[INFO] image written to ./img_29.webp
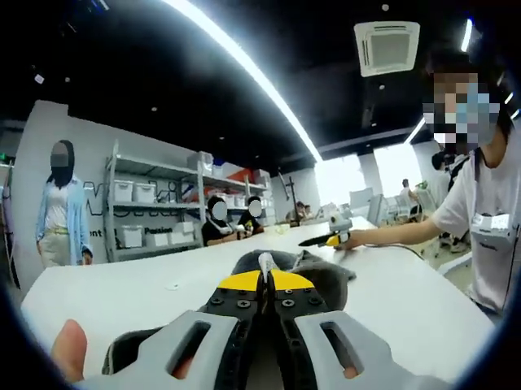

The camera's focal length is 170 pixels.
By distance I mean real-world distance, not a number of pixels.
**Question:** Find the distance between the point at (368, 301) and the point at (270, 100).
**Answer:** Roughly 2.97 m.

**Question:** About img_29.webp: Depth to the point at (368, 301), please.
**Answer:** The point at (368, 301) sits about 0.19 m away.

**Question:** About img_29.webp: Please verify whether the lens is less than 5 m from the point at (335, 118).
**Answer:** yes

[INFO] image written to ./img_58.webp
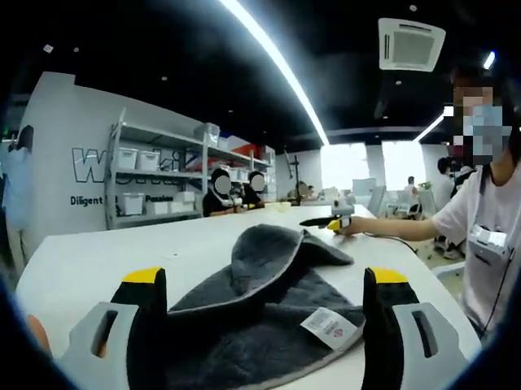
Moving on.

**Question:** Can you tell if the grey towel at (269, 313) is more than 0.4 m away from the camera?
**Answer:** no

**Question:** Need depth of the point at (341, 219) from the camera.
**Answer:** About 0.47 m from the camera.

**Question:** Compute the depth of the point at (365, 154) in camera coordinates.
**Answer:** I'd estimate 5.18 m.

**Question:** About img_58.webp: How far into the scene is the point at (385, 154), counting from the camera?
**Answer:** That's 4.76 m.

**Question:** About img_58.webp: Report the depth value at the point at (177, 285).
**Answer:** 0.25 m, roughly.

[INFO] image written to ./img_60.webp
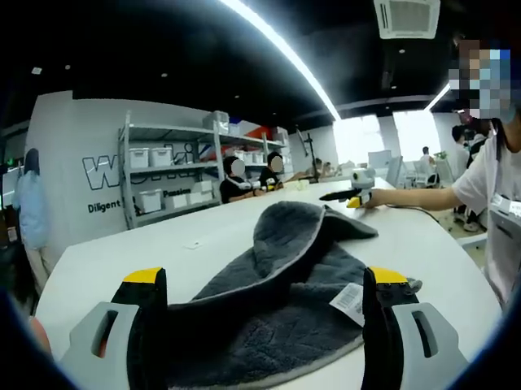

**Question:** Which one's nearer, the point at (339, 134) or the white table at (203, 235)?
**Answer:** The white table at (203, 235).

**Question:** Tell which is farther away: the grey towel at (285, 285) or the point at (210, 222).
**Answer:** It's the point at (210, 222).

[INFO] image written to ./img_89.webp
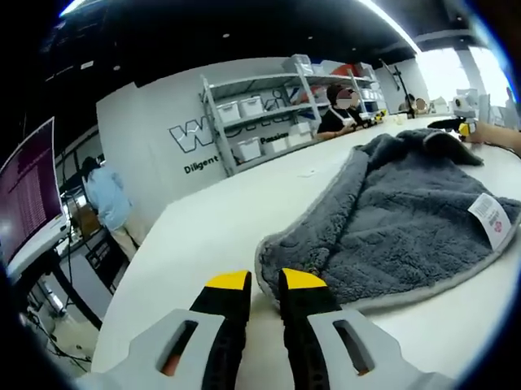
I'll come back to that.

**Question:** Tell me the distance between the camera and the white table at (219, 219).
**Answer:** That's 0.34 m.

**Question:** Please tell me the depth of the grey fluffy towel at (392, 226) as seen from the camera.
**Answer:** About 0.12 m from the camera.

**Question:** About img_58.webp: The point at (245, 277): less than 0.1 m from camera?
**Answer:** no

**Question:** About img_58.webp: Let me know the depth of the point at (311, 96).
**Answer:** Looks like 2.98 m.

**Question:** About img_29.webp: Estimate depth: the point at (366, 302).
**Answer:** Around 0.19 m.

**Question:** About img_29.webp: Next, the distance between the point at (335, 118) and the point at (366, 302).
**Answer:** I'd say 3.97 m.

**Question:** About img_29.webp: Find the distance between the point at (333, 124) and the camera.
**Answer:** About 3.62 m.

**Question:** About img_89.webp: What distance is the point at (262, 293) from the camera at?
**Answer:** It's about 0.13 m away.

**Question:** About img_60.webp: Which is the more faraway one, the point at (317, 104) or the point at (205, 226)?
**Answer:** The point at (317, 104).

